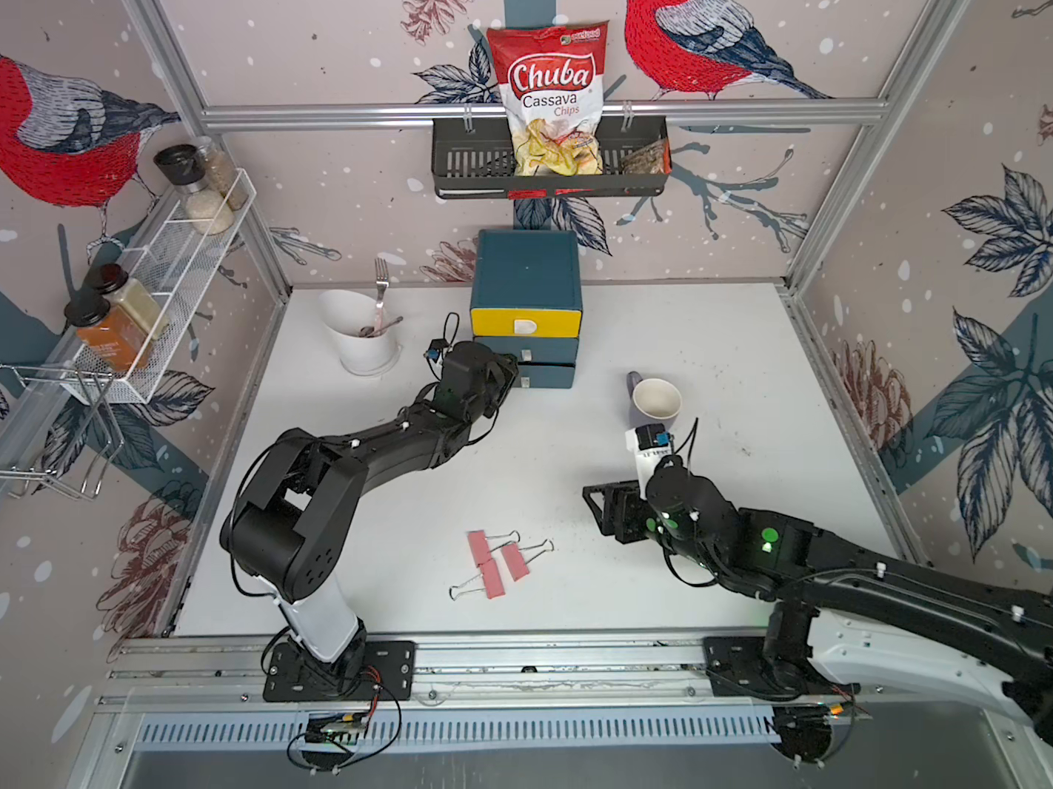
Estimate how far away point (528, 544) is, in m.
0.86
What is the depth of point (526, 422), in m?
1.00
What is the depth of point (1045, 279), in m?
0.69
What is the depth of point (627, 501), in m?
0.67
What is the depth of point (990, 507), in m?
0.78
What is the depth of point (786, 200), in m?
1.13
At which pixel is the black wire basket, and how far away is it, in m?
(641, 167), 0.908 m
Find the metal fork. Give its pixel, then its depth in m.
(382, 269), 1.043 m
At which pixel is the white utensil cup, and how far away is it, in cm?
(375, 350), 100.1 cm
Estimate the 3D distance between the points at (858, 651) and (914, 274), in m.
0.63
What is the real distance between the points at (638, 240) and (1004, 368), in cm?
66.5
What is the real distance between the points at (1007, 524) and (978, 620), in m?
0.43
